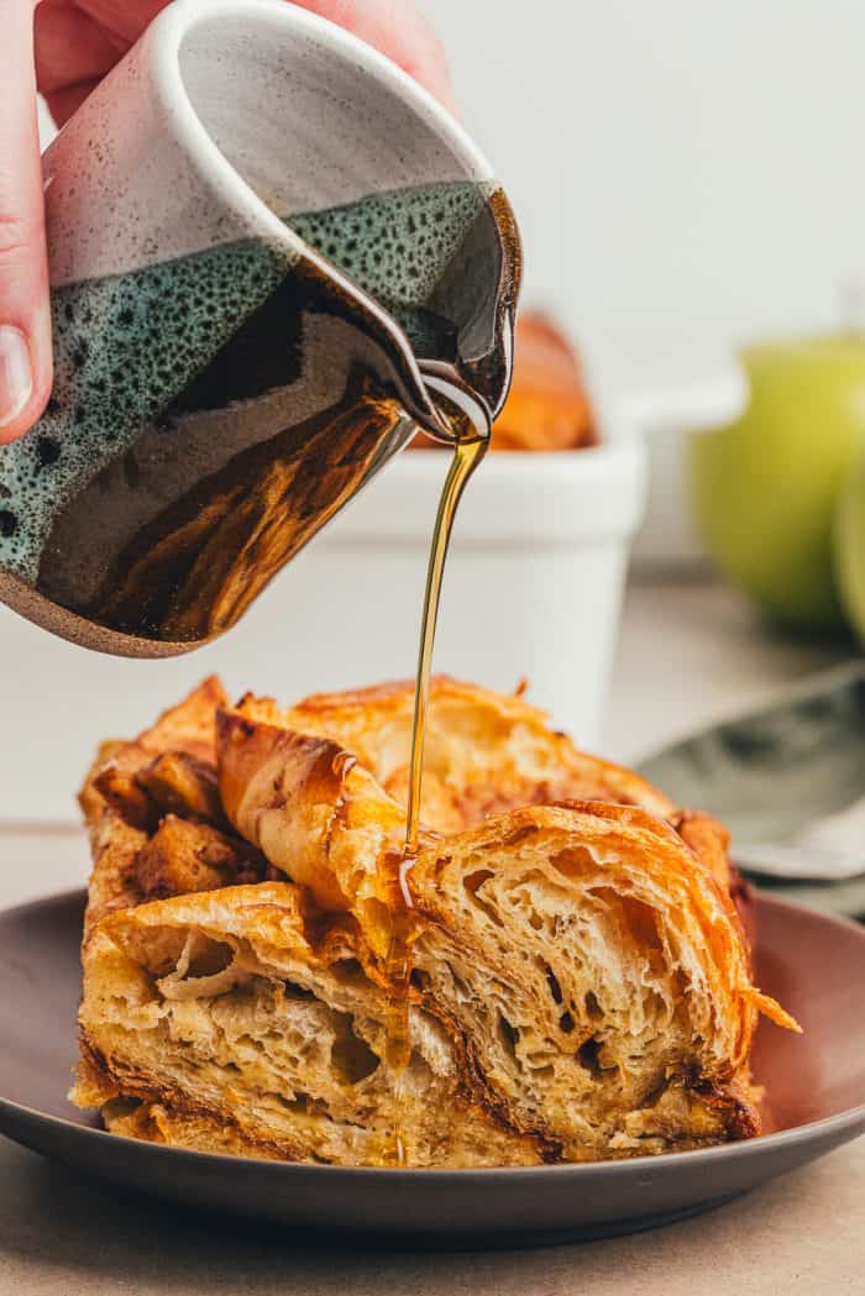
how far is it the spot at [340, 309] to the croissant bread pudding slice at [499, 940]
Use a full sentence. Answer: Measured point to point, the spot at [340, 309] and the croissant bread pudding slice at [499, 940] are 0.096 m apart.
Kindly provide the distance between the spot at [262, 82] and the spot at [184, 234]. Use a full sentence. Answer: The spot at [184, 234] lies at a distance from the spot at [262, 82] of about 0.041 m.
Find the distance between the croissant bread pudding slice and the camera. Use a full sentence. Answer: The croissant bread pudding slice sits 0.425 m from the camera.
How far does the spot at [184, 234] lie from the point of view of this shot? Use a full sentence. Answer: Relative to the camera, the spot at [184, 234] sits at a depth of 0.386 m.
